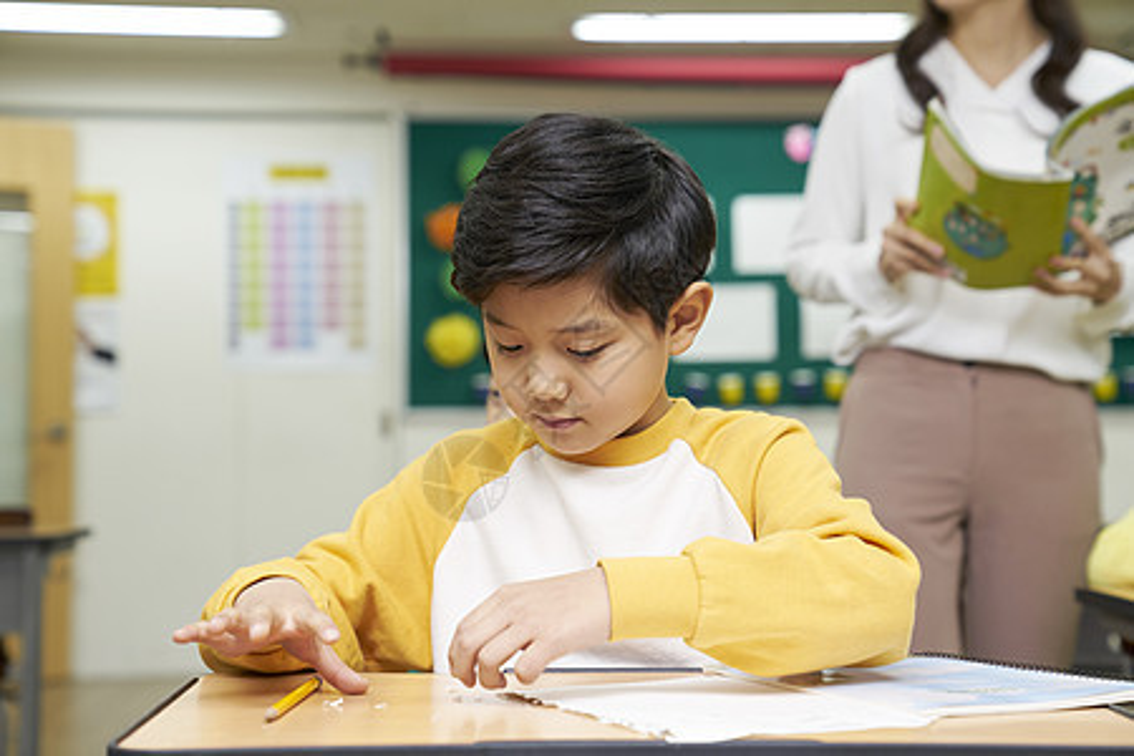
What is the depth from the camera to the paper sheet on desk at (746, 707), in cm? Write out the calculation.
Edge pixels: (512, 691), (930, 720)
Physical size parallel to the image plane ≈ 25.3 cm
Size in the image = √((930 - 512)² + (720 - 691)²) = 419 px
Focal length ≈ 1190 px
Depth = focal length · physical size / size in the image = 1190 · 25.3 / 419 = 71.9 cm
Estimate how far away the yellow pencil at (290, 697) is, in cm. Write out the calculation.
Edge pixels: (264, 719), (321, 680)
Physical size parallel to the image plane ≈ 4.4 cm
Size in the image = √((321 - 264)² + (719 - 680)²) = 69 px
Depth = focal length · physical size / size in the image = 1190 · 4.4 / 69 = 75.9 cm
